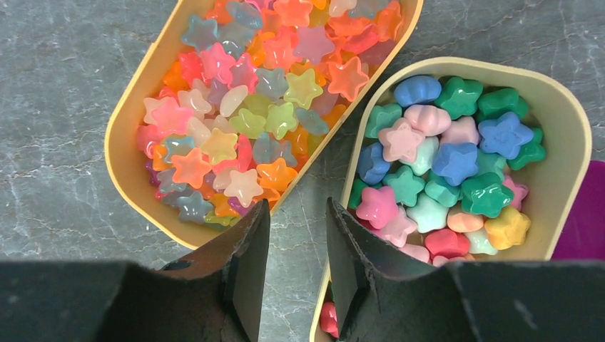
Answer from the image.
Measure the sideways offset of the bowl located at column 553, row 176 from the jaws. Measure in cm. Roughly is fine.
13 right

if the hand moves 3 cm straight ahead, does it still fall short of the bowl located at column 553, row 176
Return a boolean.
false

